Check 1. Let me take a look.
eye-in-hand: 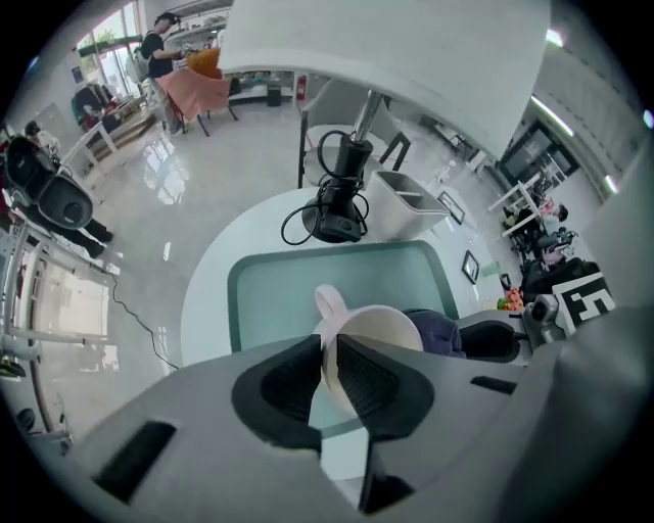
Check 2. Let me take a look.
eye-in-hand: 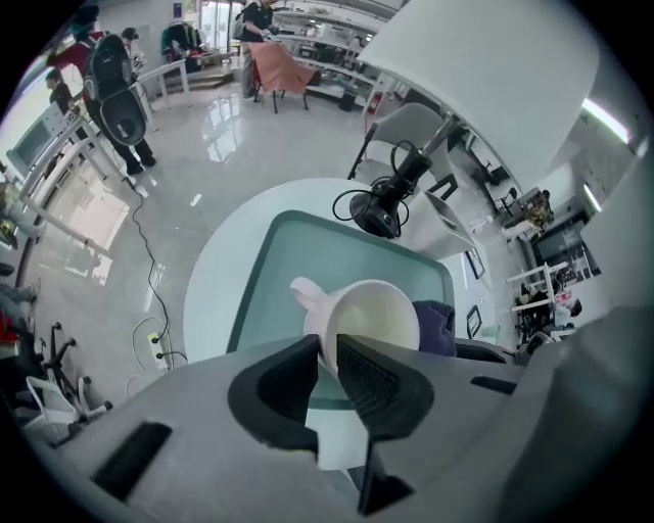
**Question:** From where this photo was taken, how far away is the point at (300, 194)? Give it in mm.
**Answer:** About 248mm

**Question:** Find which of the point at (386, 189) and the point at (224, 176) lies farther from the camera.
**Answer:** The point at (224, 176)

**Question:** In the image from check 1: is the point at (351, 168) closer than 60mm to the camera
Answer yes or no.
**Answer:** No

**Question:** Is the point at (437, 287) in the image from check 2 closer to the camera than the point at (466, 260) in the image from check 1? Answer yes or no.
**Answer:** Yes

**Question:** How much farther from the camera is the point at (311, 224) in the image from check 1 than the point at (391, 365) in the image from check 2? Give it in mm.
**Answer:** 167mm

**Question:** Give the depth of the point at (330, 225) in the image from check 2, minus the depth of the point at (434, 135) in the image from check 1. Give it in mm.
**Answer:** -2595mm

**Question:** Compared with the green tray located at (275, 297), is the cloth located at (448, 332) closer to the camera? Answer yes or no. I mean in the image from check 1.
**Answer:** Yes

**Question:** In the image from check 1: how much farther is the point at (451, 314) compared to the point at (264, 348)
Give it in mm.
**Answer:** About 142mm

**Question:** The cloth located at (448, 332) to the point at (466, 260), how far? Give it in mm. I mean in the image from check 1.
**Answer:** About 782mm

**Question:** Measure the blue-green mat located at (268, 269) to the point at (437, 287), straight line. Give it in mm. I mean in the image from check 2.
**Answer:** About 298mm

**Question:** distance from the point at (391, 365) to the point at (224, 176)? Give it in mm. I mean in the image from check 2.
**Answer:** About 1387mm

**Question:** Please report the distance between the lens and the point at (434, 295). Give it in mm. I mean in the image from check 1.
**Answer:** About 237mm

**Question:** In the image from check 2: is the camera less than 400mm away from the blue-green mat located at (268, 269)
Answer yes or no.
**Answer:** Yes

